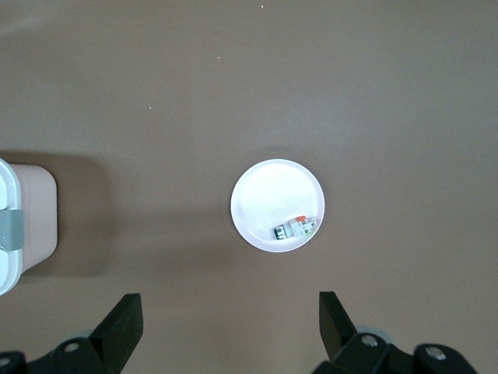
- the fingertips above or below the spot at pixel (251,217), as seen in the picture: below
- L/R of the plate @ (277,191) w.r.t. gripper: right
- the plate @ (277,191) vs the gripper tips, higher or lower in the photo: higher
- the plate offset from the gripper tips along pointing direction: 443 mm
